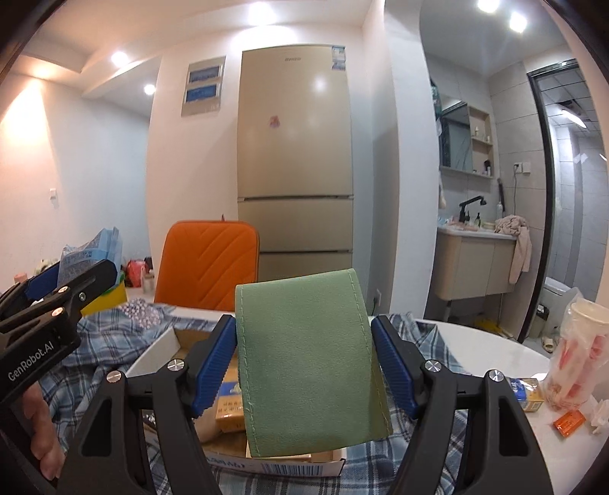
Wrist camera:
Which is closest to the camera between the point at <216, 141> and the point at <409, 275>?
the point at <409, 275>
Which is closest to the camera between the point at <165, 276> and the point at <229, 210>?
the point at <165, 276>
Which is closest to the camera between the point at <236, 337> and the point at <125, 181>?
the point at <236, 337>
